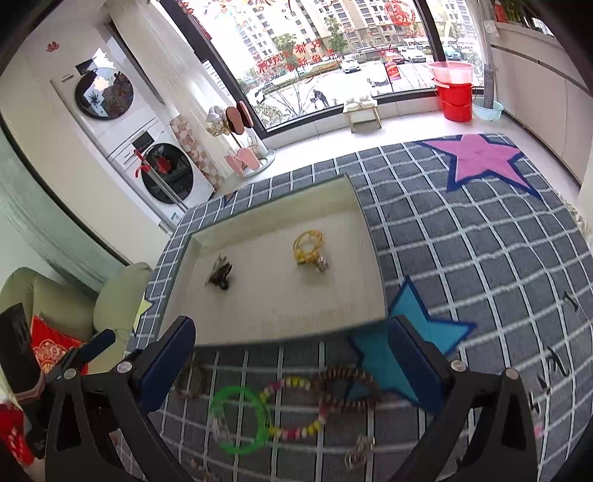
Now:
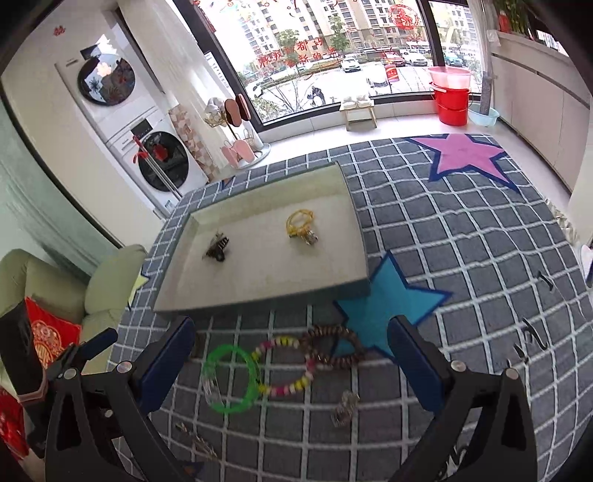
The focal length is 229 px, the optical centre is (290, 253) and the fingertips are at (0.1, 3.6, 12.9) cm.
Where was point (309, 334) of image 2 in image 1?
[321, 376]
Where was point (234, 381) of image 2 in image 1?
[243, 420]
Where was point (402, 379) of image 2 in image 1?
[421, 422]
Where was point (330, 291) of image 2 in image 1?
[343, 326]
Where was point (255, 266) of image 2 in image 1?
[261, 295]
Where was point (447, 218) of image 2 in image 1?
[470, 235]
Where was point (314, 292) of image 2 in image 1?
[327, 328]
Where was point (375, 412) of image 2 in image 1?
[392, 455]
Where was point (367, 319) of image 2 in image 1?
[385, 357]
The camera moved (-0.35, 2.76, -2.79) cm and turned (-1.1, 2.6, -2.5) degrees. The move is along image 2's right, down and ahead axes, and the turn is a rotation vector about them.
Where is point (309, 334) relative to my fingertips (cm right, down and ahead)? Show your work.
Same point in image 1: (321, 376)
Lens distortion: too large to triangulate
Depth ~ 20.9 cm
Right of the camera ~ 1.8 cm
Down from the camera ~ 7.8 cm
Offset = (right, down, depth) - fingertips = (1.8, 7.8, 20.9) - (0.1, 3.6, 12.9) = (1.7, 4.2, 8.0) cm
Is that point where the fingertips would close? no
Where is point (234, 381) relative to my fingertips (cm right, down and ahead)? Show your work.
Same point in image 1: (243, 420)
Lens distortion: too large to triangulate
Depth ~ 21.0 cm
Right of the camera ~ -5.9 cm
Down from the camera ~ 13.6 cm
Offset = (right, down, depth) - fingertips = (-5.9, 13.6, 21.0) - (0.1, 3.6, 12.9) = (-6.0, 10.0, 8.1) cm
Is that point where the fingertips would close? no
